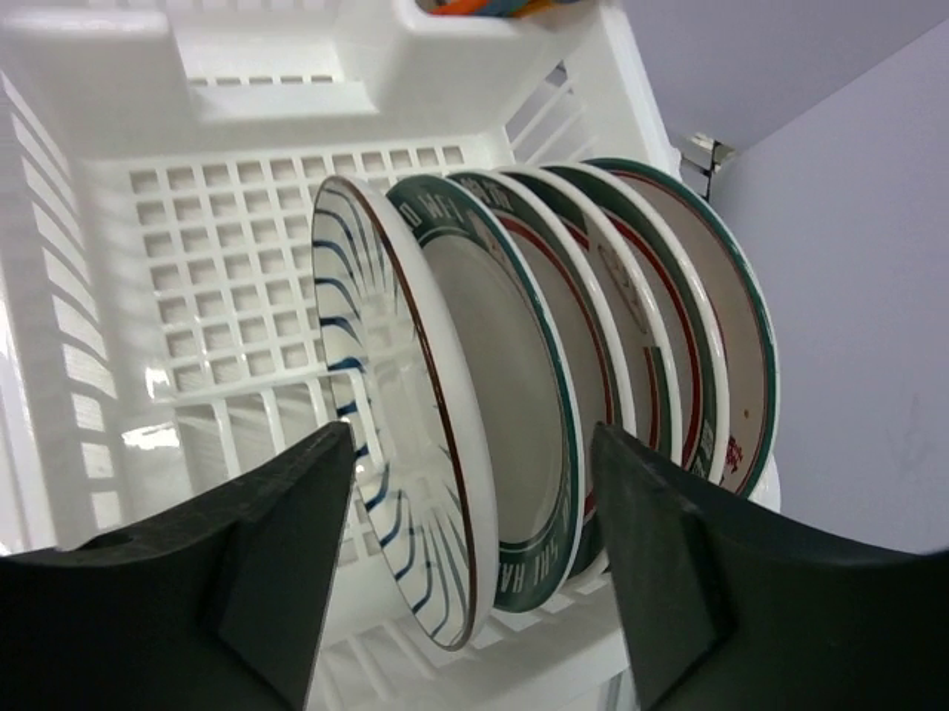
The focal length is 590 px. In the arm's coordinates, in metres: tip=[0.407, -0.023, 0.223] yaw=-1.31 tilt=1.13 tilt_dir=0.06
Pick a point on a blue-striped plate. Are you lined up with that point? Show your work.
Blue-striped plate: pixel (390, 445)
Spot straight below the gripper: (447, 440)
Error right in the picture ≈ 0.019 m (as if seen from straight overhead; perspective puts the point's pixel left of the landing spot)
Error up in the picture ≈ 0.010 m
Picture right, in the arm's axes = (cos(yaw), sin(yaw)) = (cos(-1.31), sin(-1.31)) = (0.258, -0.966)
Picture up, in the arm's axes = (-sin(yaw), cos(yaw)) = (0.966, 0.258)
Move = error right × picture right + error up × picture up = 0.019 × (0.258, -0.966) + 0.010 × (0.966, 0.258) = (0.015, -0.016) m
Goal = tip + move = (0.407, -0.023) + (0.015, -0.016) = (0.422, -0.039) m
Length of the move = √(0.015² + (-0.016)²) = 0.022 m
Lined up (within 0.02 m)? 0.022 ≥ 0.02, so no
